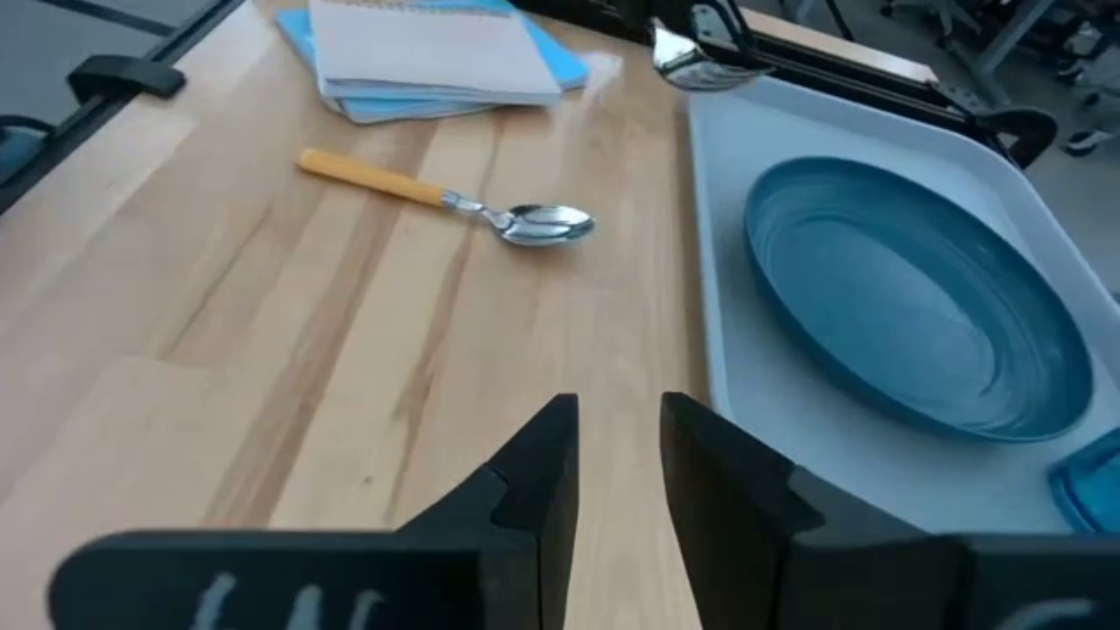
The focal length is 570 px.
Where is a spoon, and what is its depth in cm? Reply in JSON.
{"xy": [534, 224], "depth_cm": 34.6}
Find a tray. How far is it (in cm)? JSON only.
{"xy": [954, 487], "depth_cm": 31.5}
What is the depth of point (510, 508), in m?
0.06
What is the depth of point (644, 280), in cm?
35.7
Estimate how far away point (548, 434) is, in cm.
8.5
